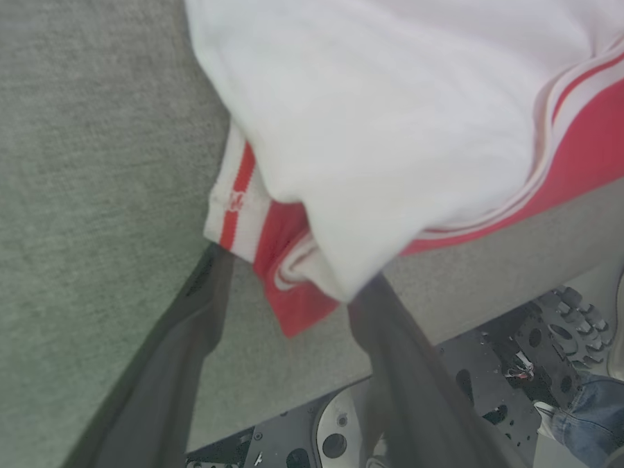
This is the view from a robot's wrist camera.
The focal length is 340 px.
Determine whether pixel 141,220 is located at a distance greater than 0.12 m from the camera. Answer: no
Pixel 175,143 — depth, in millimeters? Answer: 87 mm
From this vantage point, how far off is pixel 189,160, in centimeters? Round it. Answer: 9 cm
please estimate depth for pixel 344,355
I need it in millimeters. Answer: 130 mm
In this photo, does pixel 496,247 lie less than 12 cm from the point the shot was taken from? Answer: no
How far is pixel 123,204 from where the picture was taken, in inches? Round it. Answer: 3 in
